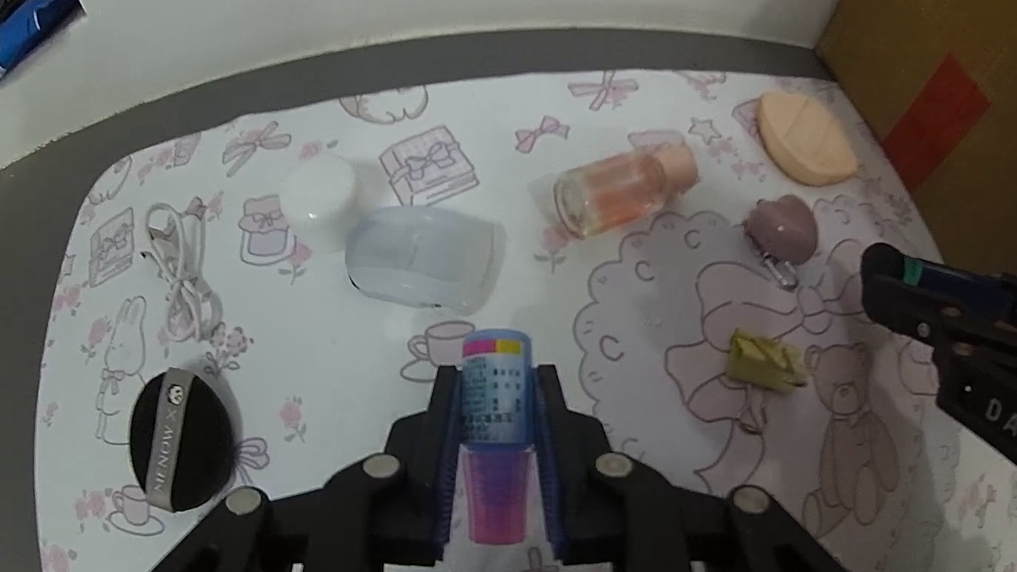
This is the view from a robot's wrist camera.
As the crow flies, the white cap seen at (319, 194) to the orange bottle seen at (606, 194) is 110 millimeters.
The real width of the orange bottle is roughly 26 millimeters.
